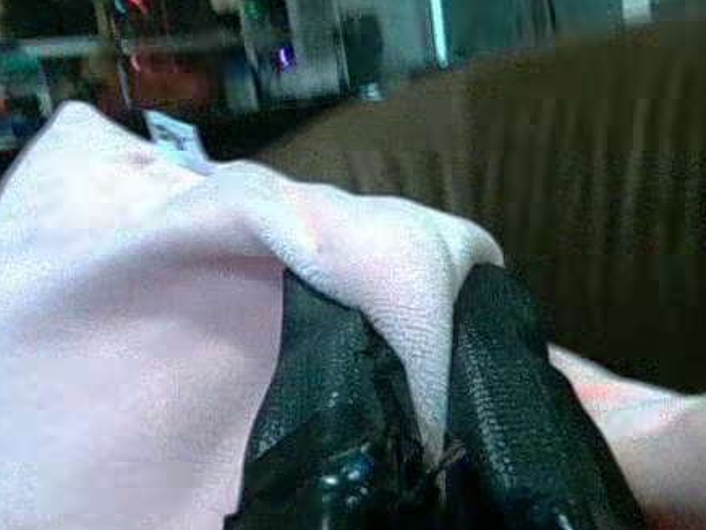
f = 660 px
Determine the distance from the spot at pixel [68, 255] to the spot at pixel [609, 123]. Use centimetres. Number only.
61.3
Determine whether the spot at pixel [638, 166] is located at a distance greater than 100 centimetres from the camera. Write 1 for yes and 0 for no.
0
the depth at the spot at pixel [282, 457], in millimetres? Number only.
62
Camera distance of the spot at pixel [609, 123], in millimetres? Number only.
642
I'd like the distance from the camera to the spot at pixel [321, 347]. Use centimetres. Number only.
7.1
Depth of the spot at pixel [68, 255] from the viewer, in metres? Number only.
0.131
